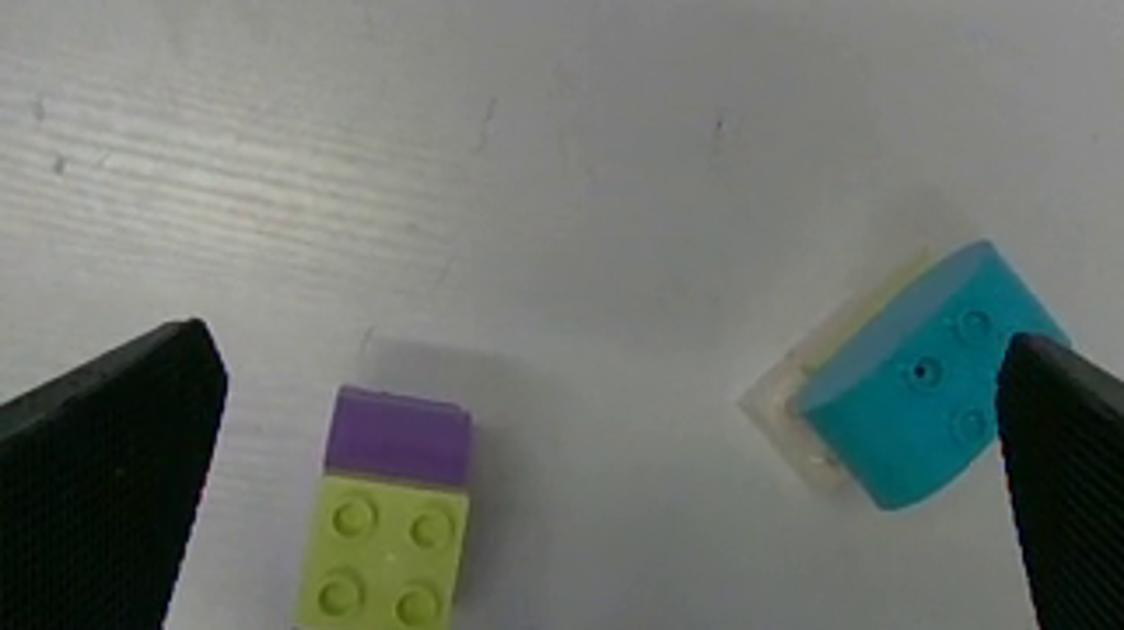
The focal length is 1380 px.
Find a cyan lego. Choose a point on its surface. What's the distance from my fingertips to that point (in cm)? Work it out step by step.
Where the fingertips would meet: at (602, 353), depth ≈ 14.9 cm
Cyan lego: at (898, 400), depth ≈ 31.0 cm
Ahead = object depth − fingertip depth = 31.0 − 14.9 = 16.1 cm
Right of the fingertips ≈ 6.0 cm
Down from the fingertips ≈ 3.0 cm
Total distance = √(ahead² + right² + down²) = √(16.1² + 6.0² + 3.0²) = 17.4 cm
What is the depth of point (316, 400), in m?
0.36
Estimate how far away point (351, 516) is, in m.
0.28
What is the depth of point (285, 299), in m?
0.36
